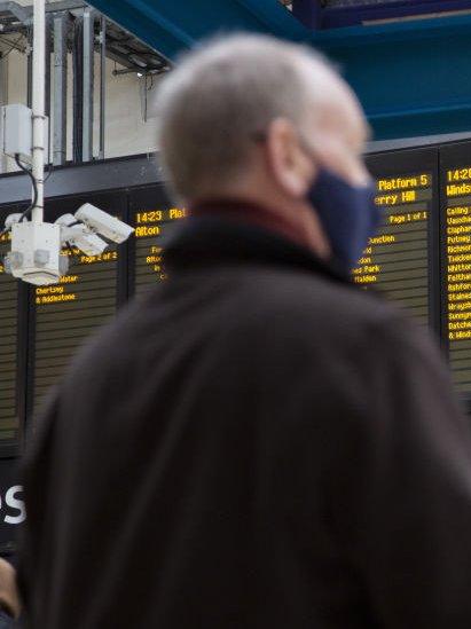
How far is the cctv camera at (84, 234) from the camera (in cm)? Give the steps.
Edge pixels: (56, 219), (100, 254)
True size ≈ 32.0 cm
Apparent size = sqrt((100 - 56)^2 + (254 - 219)^2) = 56 px
Focal length ≈ 3230 px
Depth = focal length * true size / apparent size = 3230 * 32.0 / 56 = 1845.7 cm
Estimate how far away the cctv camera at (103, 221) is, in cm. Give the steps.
Edge pixels: (78, 208), (129, 237)
True size ≈ 33.4 cm
Apparent size = sqrt((129 - 78)^2 + (237 - 208)^2) = 59 px
Depth = focal length * true size / apparent size = 3230 * 33.4 / 59 = 1828.5 cm
